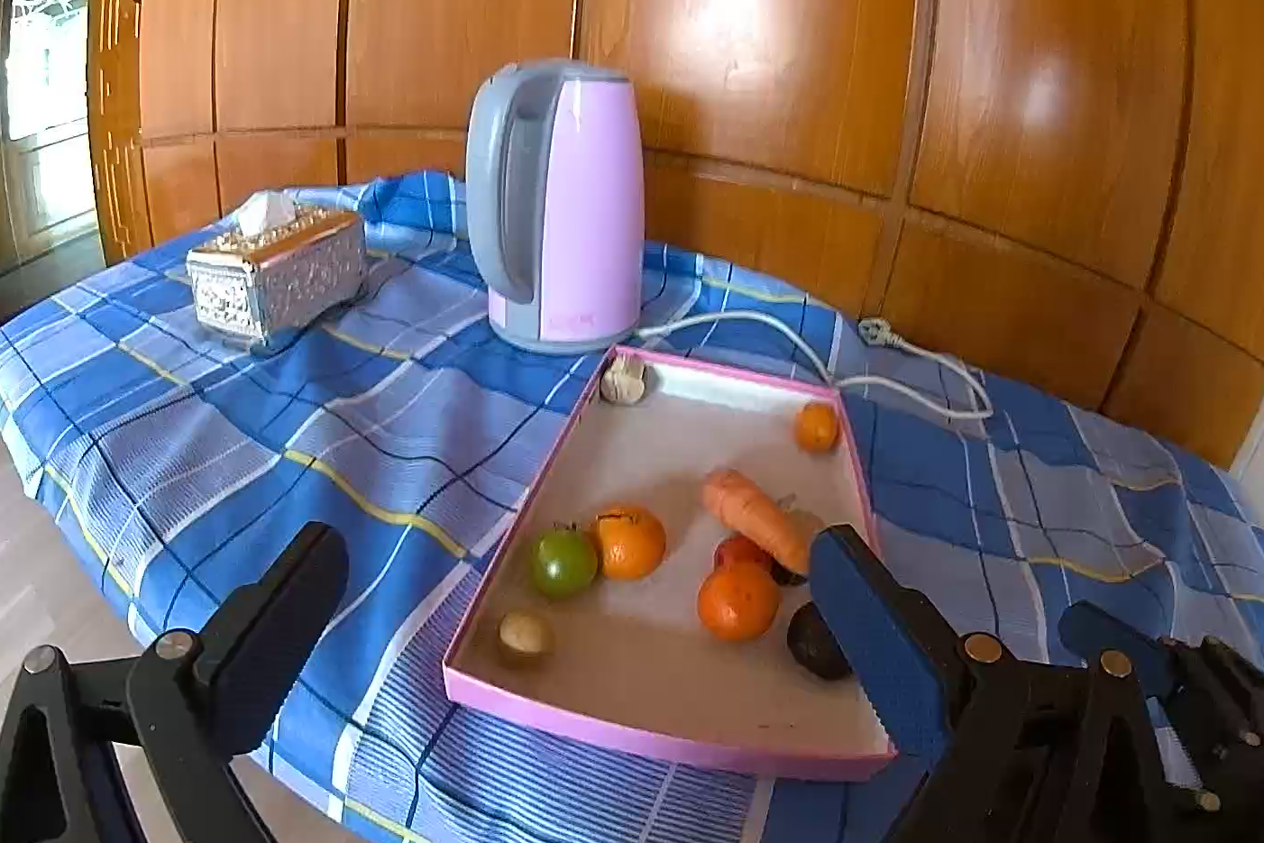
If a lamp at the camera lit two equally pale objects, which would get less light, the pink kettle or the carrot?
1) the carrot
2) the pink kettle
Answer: 2
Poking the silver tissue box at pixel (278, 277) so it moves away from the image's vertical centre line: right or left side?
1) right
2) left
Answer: 1
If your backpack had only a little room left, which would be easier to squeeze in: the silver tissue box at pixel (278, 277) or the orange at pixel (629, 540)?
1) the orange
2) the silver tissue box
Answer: 1
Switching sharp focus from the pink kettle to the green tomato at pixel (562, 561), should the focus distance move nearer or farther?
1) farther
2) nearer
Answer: 2
